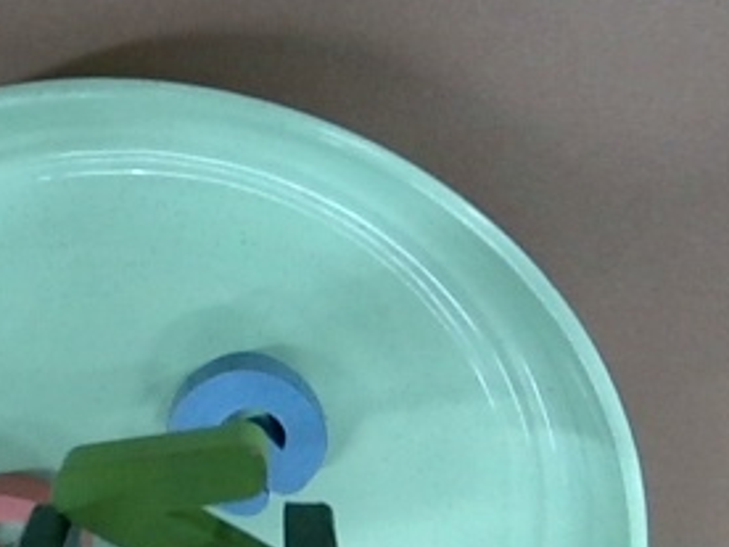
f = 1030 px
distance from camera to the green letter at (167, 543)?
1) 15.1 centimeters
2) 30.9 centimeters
1) 15.1 centimeters
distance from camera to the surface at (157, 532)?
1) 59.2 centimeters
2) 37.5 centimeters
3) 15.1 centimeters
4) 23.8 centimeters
3) 15.1 centimeters
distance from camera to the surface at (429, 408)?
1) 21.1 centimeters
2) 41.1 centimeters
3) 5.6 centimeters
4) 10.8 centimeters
1) 21.1 centimeters
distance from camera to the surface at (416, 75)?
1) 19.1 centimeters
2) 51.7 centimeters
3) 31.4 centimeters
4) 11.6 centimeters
1) 19.1 centimeters
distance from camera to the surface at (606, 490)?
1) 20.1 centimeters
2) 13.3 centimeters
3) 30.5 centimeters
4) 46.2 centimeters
1) 20.1 centimeters
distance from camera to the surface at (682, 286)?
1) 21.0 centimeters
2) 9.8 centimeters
1) 21.0 centimeters
